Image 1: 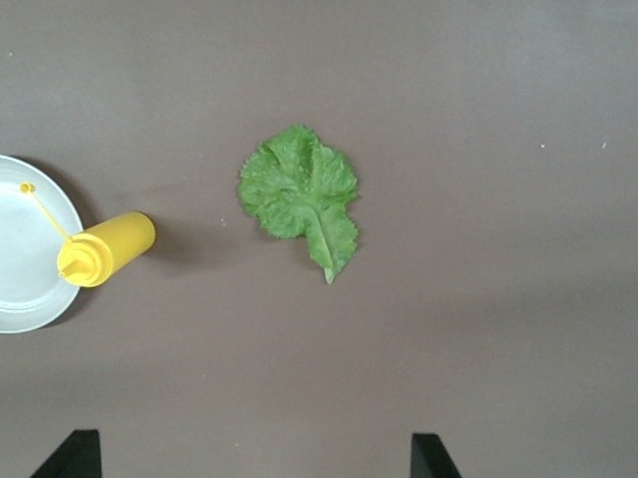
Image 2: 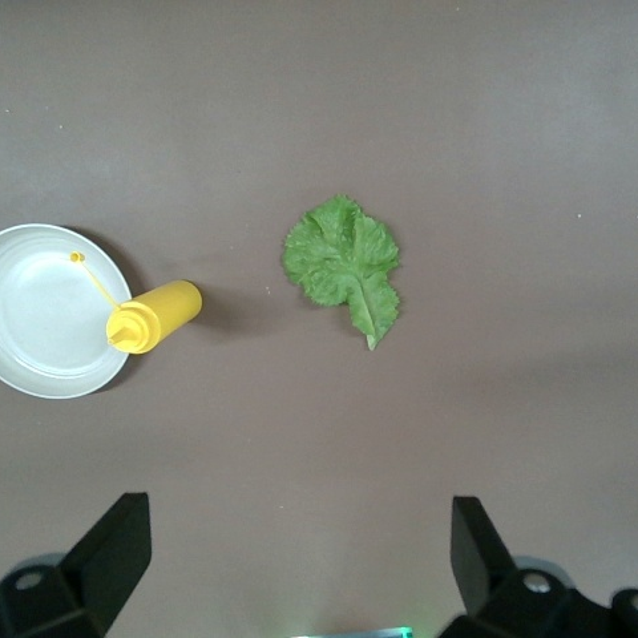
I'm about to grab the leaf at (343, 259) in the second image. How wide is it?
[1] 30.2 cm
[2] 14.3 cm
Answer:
[2] 14.3 cm
